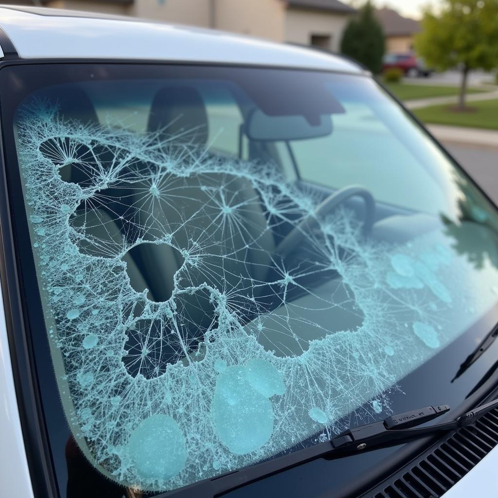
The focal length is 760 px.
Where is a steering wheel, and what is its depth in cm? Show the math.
Location: (326, 210)
Endpoints: (276, 246), (371, 194)
Apparent size = √((371 - 276)² + (246 - 194)²) = 108 px
Actual size ≈ 34.7 cm
Distance = focal length · actual size / apparent size = 760 · 34.7 / 108 = 244.2 cm
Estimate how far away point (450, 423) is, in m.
1.78
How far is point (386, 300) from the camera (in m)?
2.09
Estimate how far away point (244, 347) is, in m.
1.82
